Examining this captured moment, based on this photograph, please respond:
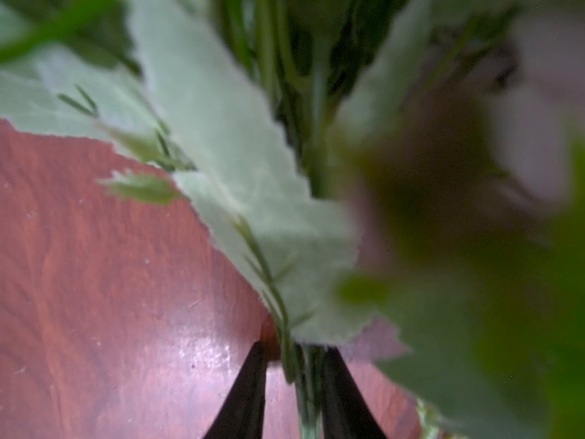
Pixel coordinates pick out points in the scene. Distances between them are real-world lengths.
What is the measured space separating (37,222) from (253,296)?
8.0 cm

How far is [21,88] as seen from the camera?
0.066 meters

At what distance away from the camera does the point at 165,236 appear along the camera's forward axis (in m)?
0.090

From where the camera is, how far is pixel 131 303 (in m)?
0.095

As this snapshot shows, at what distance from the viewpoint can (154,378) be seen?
0.101 m

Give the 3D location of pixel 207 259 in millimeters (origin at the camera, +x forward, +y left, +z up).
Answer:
(93, 32, -14)

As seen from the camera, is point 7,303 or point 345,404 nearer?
point 345,404

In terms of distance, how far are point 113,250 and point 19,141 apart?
44 millimetres

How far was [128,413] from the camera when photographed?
103 mm

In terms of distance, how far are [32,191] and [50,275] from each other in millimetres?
29

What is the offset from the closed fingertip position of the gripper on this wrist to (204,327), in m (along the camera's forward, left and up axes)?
(0.001, 0.036, 0.010)

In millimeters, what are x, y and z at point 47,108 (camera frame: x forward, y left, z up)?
(72, 71, 30)

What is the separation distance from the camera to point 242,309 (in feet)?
0.317

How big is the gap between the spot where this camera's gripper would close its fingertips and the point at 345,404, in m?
0.036

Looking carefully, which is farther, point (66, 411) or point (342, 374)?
point (66, 411)

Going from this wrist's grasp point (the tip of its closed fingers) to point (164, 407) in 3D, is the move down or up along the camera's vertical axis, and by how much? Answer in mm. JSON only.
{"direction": "down", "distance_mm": 23}

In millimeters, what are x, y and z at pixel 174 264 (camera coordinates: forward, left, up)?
(92, 44, -16)

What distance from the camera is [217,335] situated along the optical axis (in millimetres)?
98

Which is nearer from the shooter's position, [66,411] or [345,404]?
[345,404]

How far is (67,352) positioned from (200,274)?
6.0cm

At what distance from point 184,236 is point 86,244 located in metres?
0.035

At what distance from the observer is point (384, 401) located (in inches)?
4.09

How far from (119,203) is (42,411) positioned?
8.8cm

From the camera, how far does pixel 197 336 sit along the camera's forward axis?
98 mm
